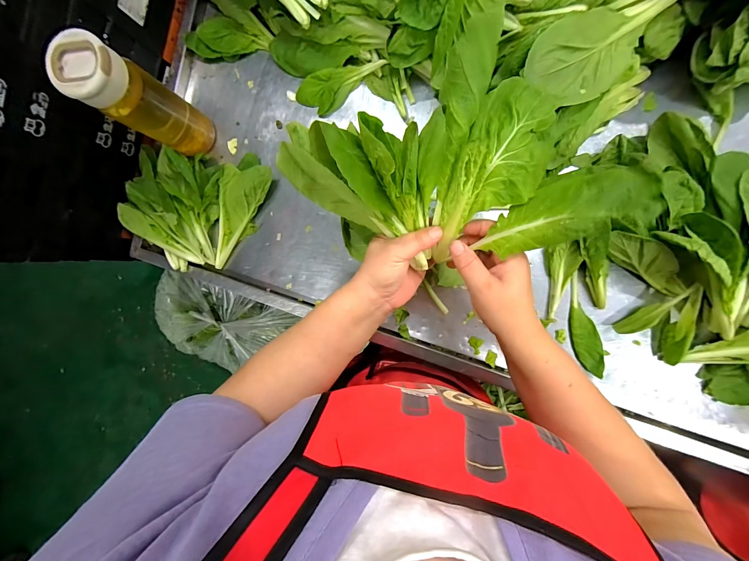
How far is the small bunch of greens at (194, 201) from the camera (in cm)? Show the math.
Edge pixels: (118, 204), (262, 204)
Actual size ≈ 22.9 cm
Size in pixels = 262 − 118 = 144 px
Focal length ≈ 320 px
Distance from the camera = focal length × actual size / size in pixels = 320 × 22.9 / 144 = 50.9 cm
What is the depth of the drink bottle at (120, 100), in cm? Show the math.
Edge pixels: (49, 43), (205, 154)
Actual size ≈ 26.9 cm
Size in pixels = √((205 − 49)² + (154 − 43)²) = 191 px
Distance from the camera = focal length × actual size / size in pixels = 320 × 26.9 / 191 = 45.1 cm
